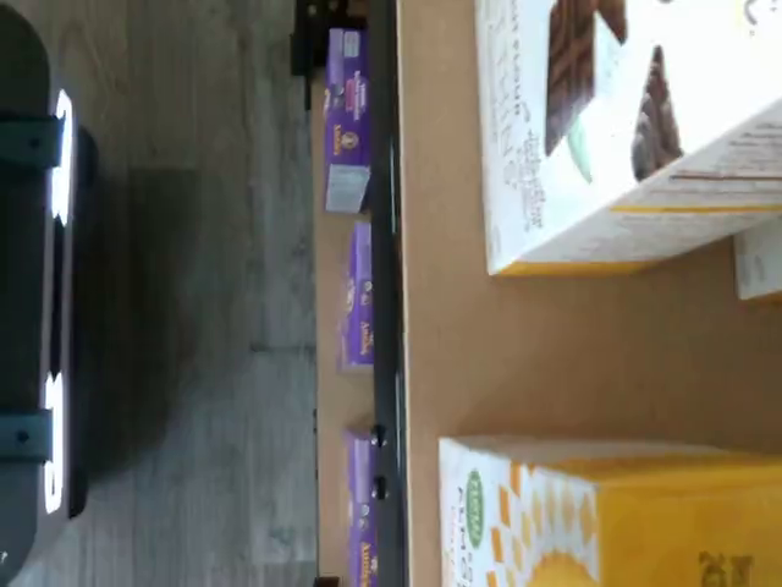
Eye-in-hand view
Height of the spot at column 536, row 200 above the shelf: 5.6 cm
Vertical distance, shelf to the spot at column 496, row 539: 7.5 cm
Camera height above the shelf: 24.9 cm
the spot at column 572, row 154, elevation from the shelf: 8.5 cm
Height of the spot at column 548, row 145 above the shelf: 7.0 cm
